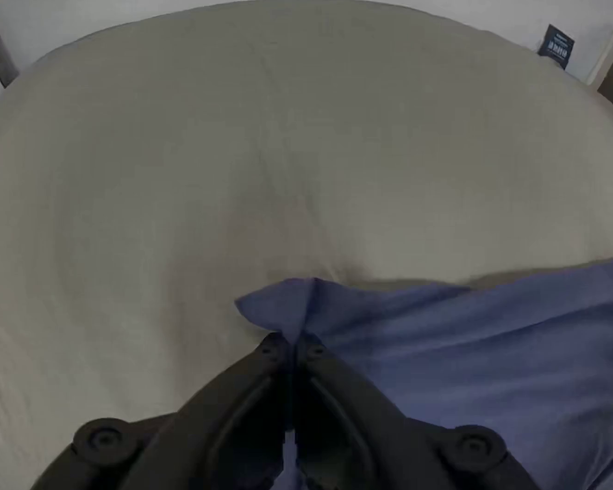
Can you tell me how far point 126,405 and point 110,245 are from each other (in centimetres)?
10.0

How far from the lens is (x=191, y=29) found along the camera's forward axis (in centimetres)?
30.9

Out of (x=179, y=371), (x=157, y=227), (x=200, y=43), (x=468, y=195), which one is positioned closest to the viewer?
(x=179, y=371)

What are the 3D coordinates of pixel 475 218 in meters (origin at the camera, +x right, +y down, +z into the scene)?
(0.118, -0.016, 0.159)

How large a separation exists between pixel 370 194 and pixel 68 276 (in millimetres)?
211

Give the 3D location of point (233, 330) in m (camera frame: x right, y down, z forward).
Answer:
(-0.036, 0.044, 0.125)

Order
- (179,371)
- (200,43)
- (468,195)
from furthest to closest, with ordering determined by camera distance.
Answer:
(200,43)
(468,195)
(179,371)

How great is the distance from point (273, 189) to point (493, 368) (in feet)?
0.56

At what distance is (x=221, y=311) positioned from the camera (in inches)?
5.05

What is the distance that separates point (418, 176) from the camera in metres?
0.17

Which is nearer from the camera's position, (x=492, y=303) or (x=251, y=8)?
(x=492, y=303)

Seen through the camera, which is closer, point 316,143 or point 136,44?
point 316,143

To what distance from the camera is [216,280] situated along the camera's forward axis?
0.14m

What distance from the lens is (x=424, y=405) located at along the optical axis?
111mm

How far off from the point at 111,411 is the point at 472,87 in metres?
0.45

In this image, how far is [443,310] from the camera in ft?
0.42

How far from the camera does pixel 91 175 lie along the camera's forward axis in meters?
0.16

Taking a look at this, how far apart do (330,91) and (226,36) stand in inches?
8.68

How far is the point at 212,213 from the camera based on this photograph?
152 millimetres

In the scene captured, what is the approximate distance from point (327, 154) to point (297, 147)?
0.88 inches

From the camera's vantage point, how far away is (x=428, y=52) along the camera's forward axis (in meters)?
0.28

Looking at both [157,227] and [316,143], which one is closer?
[157,227]

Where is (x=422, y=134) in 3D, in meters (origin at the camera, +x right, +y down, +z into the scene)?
(0.098, -0.090, 0.192)
